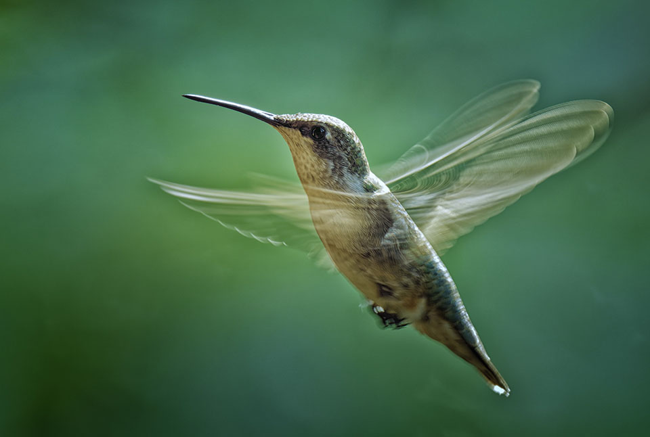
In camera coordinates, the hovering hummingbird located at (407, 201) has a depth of 139 mm.
